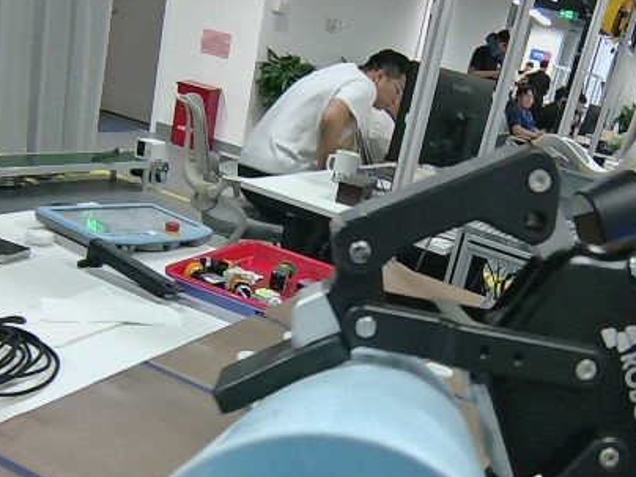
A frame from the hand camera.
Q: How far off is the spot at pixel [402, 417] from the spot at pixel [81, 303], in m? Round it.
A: ~1.07 m
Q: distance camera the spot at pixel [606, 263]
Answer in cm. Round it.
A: ~18 cm
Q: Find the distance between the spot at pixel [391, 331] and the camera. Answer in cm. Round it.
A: ~18 cm
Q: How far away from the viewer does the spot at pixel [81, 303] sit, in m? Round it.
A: ~1.16 m
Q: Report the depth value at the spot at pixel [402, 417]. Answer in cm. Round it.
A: ~17 cm
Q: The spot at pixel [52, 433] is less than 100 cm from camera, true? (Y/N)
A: Y
